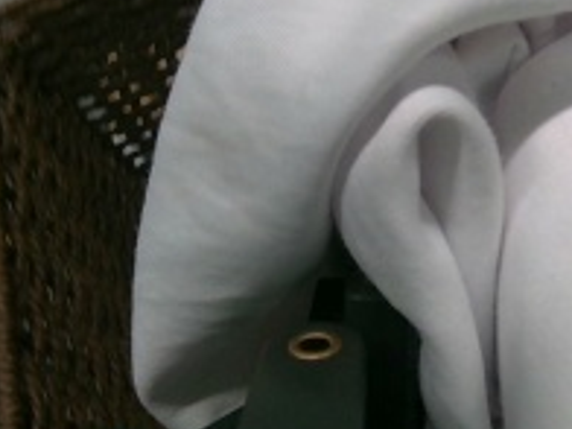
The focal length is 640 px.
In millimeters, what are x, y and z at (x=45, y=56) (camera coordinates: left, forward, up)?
(98, 284, 66)

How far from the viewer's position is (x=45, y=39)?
279mm

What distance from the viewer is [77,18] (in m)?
0.277

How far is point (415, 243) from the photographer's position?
0.080 m

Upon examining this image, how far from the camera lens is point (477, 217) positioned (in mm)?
81

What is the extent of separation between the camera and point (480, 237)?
8.2 centimetres

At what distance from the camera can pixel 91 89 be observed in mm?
300

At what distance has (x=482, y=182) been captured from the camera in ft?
0.262

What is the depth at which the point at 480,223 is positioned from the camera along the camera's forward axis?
8.1cm

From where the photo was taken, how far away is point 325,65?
0.077 metres
